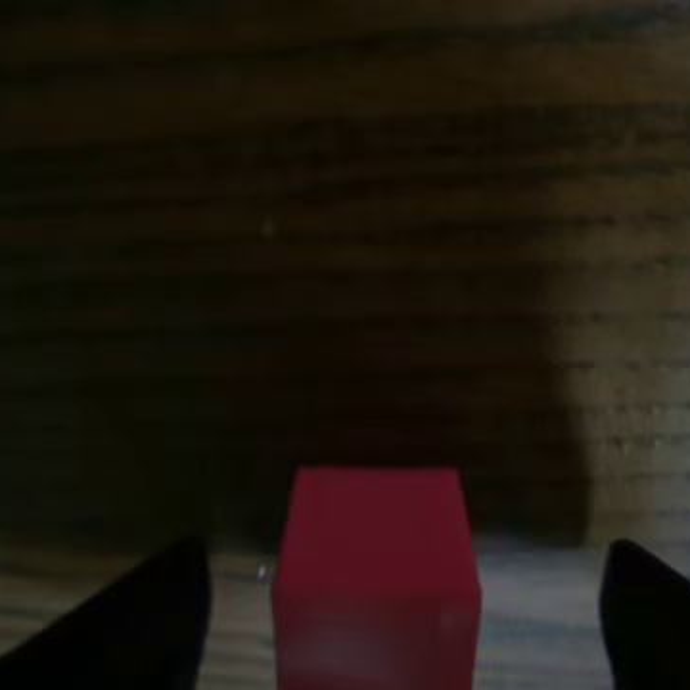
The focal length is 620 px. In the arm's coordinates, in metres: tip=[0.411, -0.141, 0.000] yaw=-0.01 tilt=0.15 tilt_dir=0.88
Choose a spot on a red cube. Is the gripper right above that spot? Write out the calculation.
Red cube: at (378, 556)
Spot straight below the gripper: (396, 537)
Gap right in the image: about -0.003 m
Gap up in the image: about 0.015 m (measured parallel to the ground, though from here the point appears below the landing spot)
Image right, in the arm's axes = (cos(yaw), sin(yaw)) = (cos(-0.01), sin(-0.01)) = (1.000, -0.010)
Image up, in the arm's axes = (-sin(yaw), cos(yaw)) = (0.010, 1.000)
Move = gap right * image right + gap up * image up = -0.003 * (1.000, -0.010) + 0.015 * (0.010, 1.000) = (-0.003, 0.015) m
Goal = tip + move = (0.411, -0.141) + (-0.003, 0.015) = (0.408, -0.126) m
Length of the move = sqrt((-0.003)^2 + 0.015^2) = 0.015 m
Lined up (within 0.02 m)? 0.015 < 0.02, so yes
